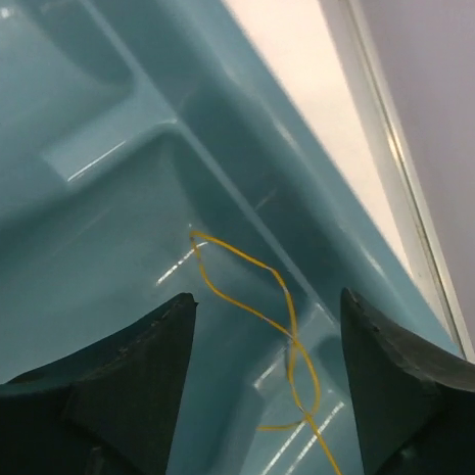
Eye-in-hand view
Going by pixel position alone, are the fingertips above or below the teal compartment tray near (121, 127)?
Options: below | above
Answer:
below
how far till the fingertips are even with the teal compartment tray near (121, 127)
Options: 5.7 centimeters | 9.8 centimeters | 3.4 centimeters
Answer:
5.7 centimeters
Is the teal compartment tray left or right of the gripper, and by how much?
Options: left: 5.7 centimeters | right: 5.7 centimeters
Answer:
left: 5.7 centimeters
